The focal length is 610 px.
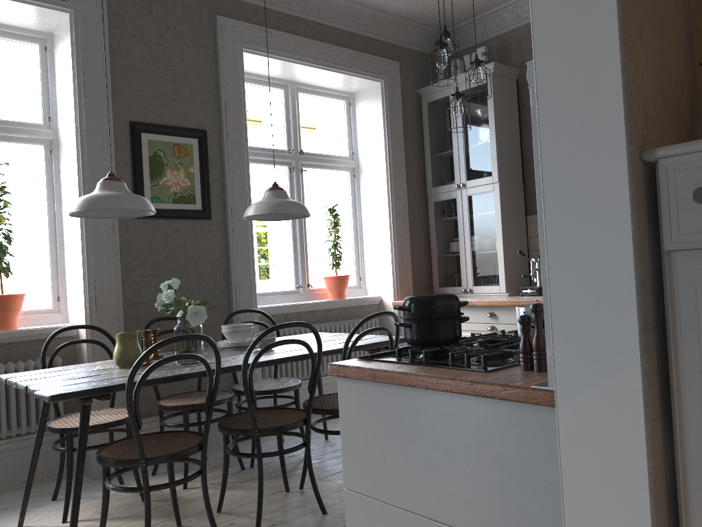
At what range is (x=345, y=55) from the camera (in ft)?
16.4

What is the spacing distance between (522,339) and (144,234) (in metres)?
3.05

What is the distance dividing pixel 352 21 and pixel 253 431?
145 inches

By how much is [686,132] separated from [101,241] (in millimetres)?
3352

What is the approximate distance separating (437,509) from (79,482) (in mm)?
1625

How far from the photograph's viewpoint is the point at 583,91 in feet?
3.58

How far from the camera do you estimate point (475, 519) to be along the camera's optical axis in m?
1.38

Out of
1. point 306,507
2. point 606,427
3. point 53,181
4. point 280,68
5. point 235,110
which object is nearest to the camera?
point 606,427

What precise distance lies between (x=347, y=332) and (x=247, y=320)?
1.03 metres

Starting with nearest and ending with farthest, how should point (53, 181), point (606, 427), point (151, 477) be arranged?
1. point (606, 427)
2. point (151, 477)
3. point (53, 181)

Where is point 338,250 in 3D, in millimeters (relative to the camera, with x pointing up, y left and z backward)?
(116, 337, -5261)

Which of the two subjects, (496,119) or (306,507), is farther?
(496,119)

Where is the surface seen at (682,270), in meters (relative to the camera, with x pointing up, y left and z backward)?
(-0.01, -0.51, -1.02)

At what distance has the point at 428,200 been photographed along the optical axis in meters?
5.52

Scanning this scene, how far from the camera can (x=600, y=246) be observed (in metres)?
1.08

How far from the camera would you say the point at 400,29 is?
5419 millimetres

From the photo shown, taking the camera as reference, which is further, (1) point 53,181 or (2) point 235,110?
(2) point 235,110

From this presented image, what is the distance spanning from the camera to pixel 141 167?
3.86 m

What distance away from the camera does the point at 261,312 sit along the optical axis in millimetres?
4158

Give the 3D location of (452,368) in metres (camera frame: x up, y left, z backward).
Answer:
(-0.26, -0.19, -1.53)

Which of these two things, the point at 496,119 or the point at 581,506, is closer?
the point at 581,506

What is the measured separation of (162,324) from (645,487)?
134 inches

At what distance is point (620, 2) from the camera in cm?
104
